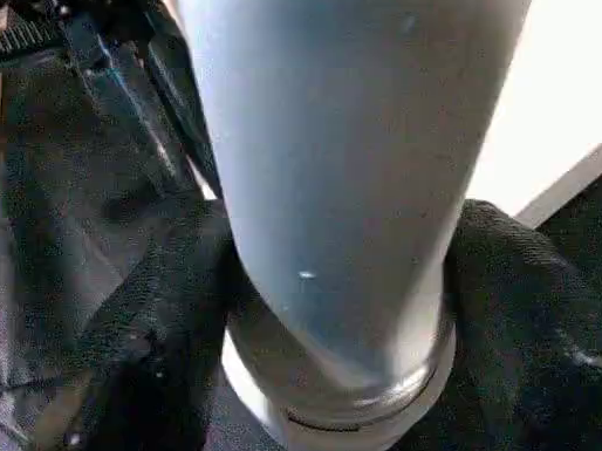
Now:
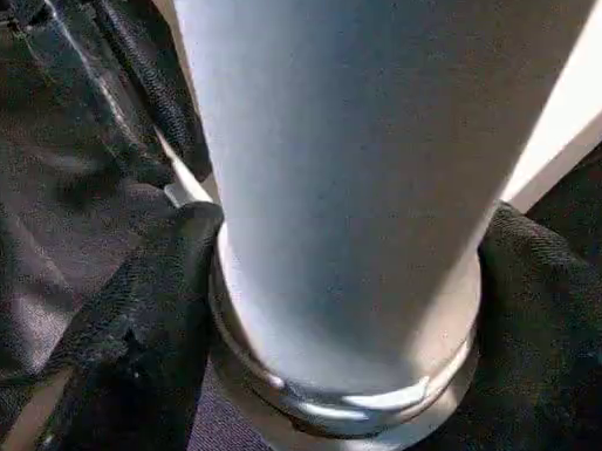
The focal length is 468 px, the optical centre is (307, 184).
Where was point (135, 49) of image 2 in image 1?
[176, 94]
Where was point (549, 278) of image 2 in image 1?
on the gripper
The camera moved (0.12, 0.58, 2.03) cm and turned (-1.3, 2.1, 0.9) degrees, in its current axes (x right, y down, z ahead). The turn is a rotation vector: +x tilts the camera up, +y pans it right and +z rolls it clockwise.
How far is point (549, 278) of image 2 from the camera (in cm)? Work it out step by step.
Same point in image 1: it moves with the camera, so can't triangulate
Estimated depth ≈ 7.1 cm
